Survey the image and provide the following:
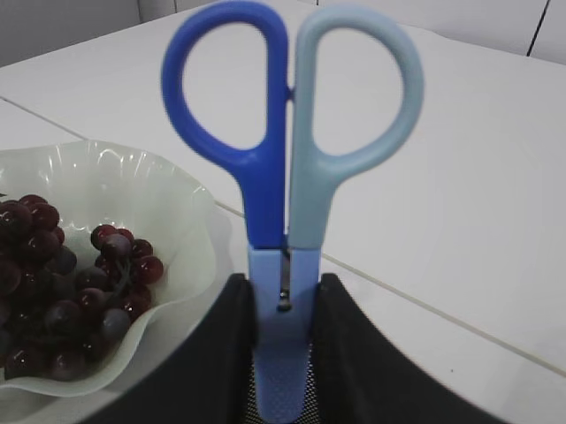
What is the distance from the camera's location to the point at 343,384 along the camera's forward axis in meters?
0.075

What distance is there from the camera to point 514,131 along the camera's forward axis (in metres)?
0.501

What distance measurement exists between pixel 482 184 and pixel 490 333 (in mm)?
174

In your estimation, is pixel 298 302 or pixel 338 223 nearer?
pixel 298 302

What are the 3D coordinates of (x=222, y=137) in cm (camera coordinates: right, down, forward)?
(-6.8, -6.3, 47.2)

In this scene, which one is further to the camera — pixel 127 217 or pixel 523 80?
pixel 523 80

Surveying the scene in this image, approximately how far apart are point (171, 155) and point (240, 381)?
377 mm

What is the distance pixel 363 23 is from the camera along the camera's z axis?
8.5cm

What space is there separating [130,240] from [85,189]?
6.8cm

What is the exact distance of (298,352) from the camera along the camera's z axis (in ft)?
0.402

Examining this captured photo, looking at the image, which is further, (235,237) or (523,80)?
(523,80)

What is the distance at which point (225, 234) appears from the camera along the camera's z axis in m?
0.351

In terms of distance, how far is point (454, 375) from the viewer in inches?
10.25

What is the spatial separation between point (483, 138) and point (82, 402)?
449 millimetres

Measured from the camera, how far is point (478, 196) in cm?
40.0

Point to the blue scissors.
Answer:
(287, 159)

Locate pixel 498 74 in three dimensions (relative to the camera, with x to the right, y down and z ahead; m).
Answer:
(0.307, -0.174, 0.630)

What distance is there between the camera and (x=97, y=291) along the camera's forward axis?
250 millimetres
